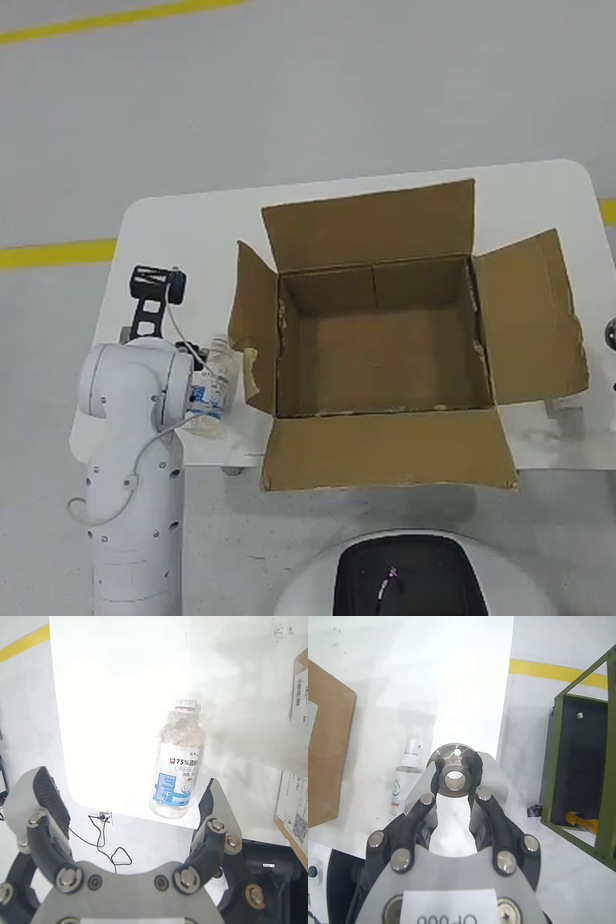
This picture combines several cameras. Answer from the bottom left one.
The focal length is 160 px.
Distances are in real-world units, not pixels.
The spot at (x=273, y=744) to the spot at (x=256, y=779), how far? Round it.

roughly 6 cm

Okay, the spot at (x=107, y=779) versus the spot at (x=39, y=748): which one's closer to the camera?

Going with the spot at (x=107, y=779).

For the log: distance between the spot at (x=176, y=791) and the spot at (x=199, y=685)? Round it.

About 17 cm apart.

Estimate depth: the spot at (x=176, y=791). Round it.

About 24 cm from the camera.

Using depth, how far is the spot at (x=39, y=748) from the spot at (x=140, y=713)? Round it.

Close to 128 cm.

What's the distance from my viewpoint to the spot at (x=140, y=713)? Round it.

28 cm or so.

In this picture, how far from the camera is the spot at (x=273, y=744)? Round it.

Approximately 24 cm.

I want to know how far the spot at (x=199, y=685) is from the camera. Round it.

Somewhere near 25 cm.

